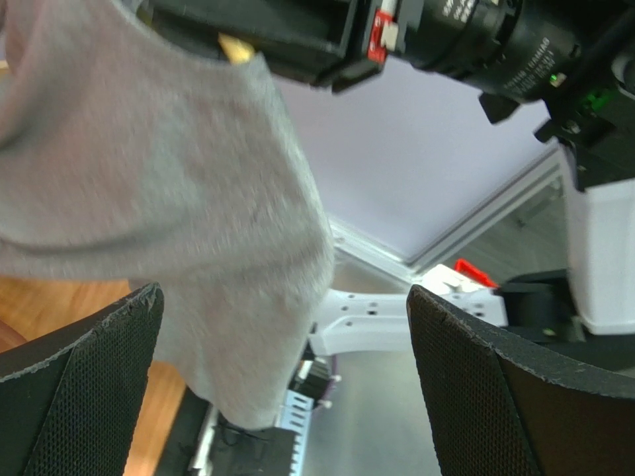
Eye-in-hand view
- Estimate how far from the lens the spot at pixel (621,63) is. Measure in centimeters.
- Close to 21.9 cm.
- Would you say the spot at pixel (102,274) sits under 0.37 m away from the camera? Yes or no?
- yes
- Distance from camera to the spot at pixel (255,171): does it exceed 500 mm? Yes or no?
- no
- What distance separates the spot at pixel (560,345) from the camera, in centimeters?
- 39.1 cm, roughly.
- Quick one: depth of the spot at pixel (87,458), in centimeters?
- About 9.0 cm from the camera.
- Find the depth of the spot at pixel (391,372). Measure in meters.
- It's 0.671 m away.
